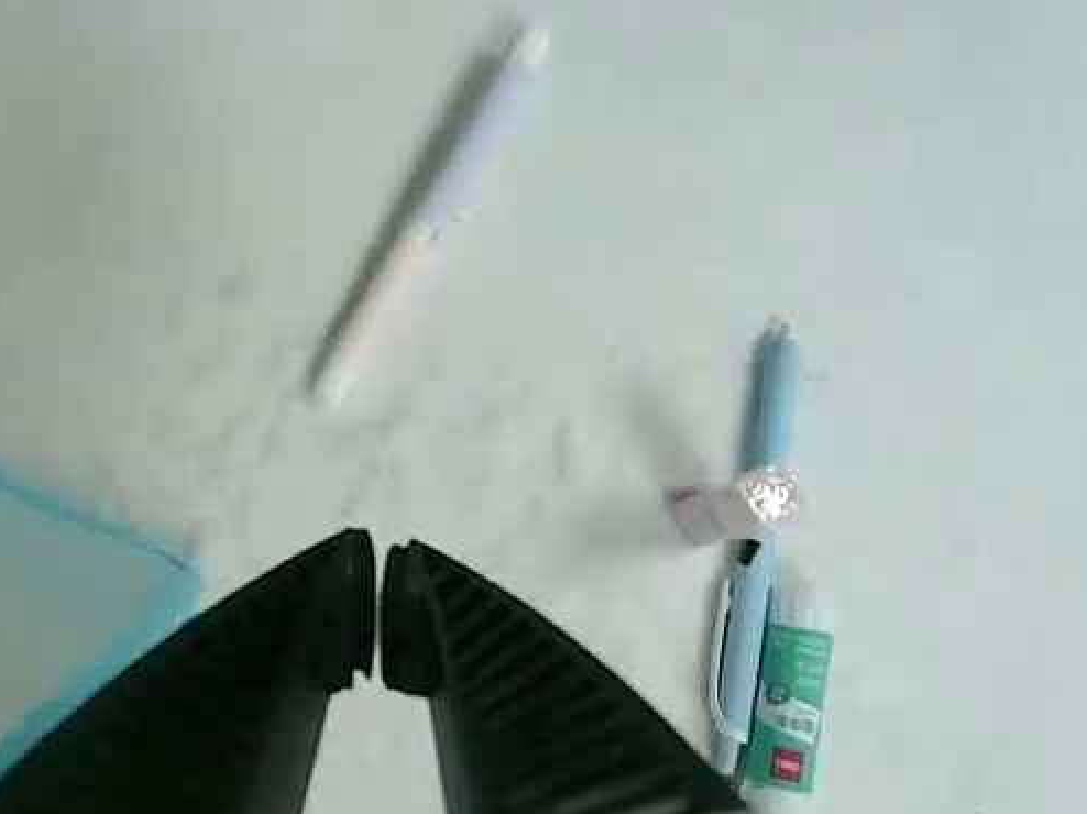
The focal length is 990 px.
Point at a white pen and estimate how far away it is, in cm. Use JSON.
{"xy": [482, 135], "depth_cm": 35.5}
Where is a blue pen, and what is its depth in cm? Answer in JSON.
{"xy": [780, 366], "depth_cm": 34.2}
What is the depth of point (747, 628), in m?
0.323
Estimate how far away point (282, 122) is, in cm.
35.5
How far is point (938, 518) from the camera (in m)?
0.337
